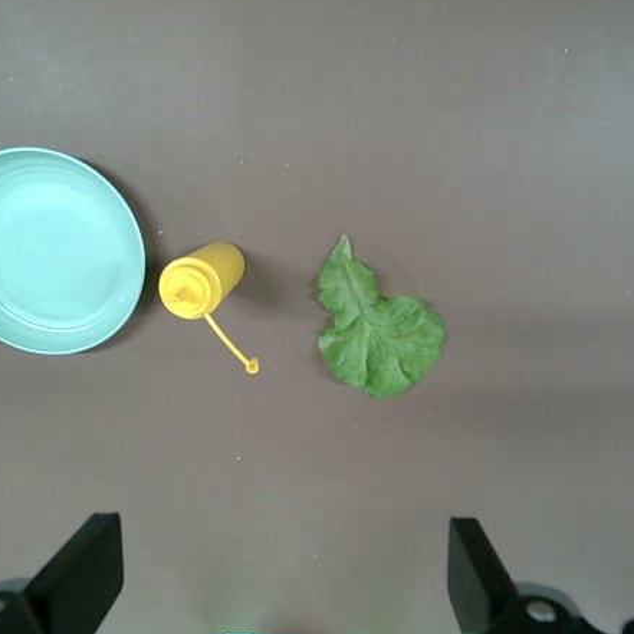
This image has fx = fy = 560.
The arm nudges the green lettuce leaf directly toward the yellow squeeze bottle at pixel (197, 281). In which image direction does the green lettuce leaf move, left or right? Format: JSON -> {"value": "left"}
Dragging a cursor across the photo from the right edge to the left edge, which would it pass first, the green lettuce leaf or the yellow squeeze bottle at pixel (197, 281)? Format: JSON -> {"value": "the green lettuce leaf"}
